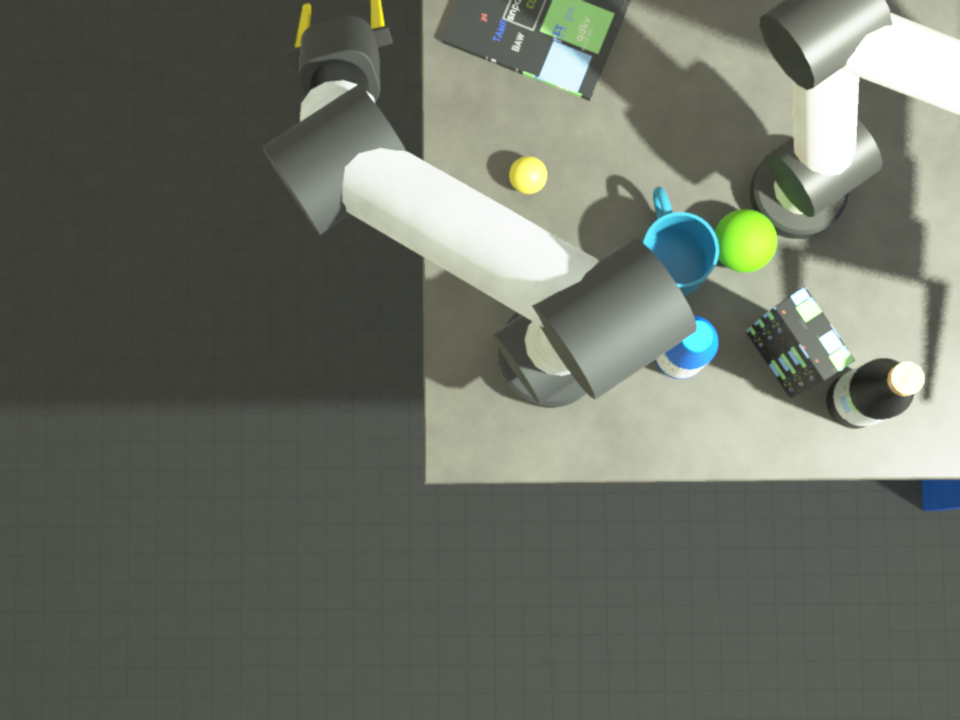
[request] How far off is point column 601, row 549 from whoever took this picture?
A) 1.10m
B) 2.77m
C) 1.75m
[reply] B) 2.77m
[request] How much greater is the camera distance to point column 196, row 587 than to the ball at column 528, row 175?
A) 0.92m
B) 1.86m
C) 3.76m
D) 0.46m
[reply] A) 0.92m
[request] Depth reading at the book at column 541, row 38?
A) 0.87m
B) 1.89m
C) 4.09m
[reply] B) 1.89m
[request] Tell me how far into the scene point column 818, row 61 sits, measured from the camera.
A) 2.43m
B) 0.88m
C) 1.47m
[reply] C) 1.47m
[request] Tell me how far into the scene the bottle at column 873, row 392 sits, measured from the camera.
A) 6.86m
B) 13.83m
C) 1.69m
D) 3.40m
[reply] C) 1.69m
